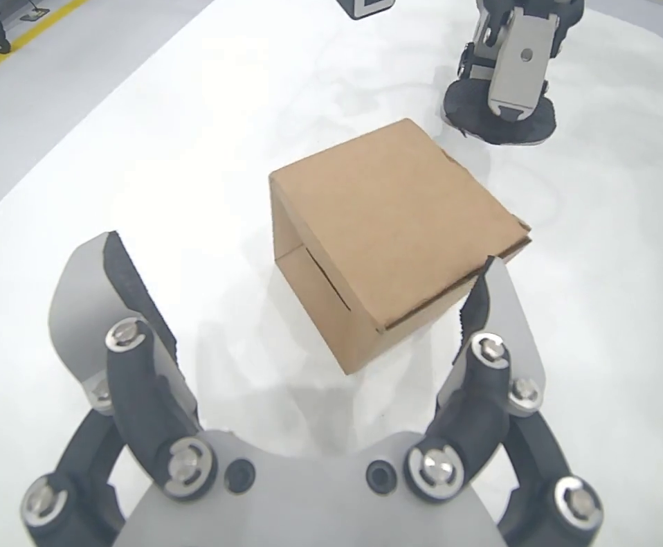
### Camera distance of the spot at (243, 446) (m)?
Roughly 0.063 meters.

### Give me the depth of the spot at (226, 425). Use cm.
Roughly 16.4 centimeters.

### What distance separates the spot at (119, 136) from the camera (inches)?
Roughly 9.6 inches.

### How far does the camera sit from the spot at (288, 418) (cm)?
Roughly 16.9 centimeters.

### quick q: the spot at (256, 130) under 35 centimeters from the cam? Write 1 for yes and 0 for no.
1

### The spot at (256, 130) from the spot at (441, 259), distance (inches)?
Roughly 7.9 inches.

